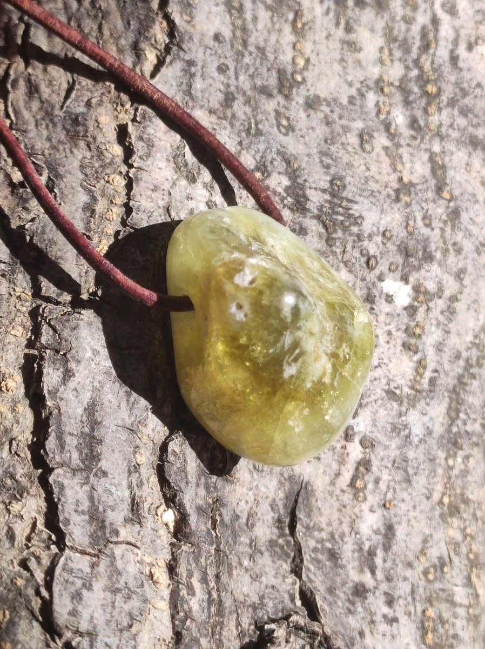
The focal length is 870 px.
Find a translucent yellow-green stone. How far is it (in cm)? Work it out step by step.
Position in the image: (264, 335)
Edges: (213, 211), (312, 454)
Size in the image = sqrt((312 - 213)^2 + (454 - 211)^2) = 262 px
True size: about 2.6 cm
Depth = focal length * true size / size in the image = 870 * 2.6 / 262 = 8.6 cm
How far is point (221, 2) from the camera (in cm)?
9.5
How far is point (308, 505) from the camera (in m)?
0.094
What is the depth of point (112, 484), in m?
0.081
